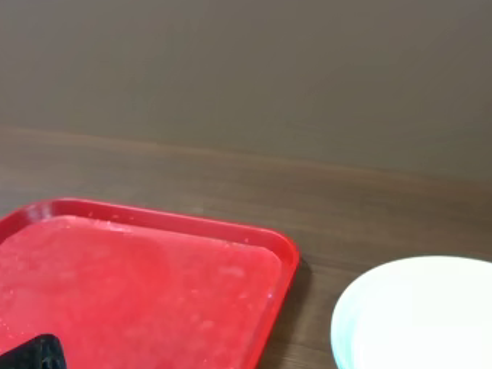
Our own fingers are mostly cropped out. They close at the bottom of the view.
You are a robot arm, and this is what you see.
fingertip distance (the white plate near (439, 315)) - 30.5 centimetres
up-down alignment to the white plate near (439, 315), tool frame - down: 17.5 centimetres
